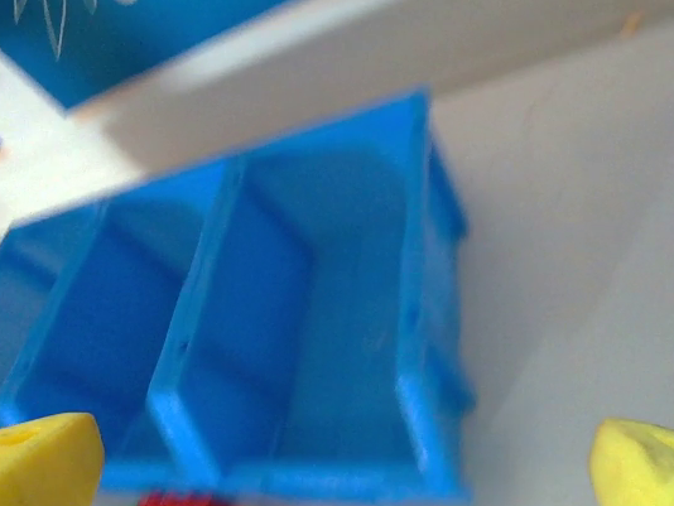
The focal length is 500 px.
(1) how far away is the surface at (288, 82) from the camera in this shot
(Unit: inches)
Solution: about 21.8 in
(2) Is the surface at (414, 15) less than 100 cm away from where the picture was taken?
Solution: yes
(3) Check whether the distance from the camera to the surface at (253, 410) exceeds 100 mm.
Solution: yes
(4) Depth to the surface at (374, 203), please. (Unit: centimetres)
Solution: about 40.7 cm
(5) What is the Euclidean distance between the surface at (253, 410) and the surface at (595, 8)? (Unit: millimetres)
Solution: about 468 mm
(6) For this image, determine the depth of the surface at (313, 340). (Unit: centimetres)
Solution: about 39.0 cm
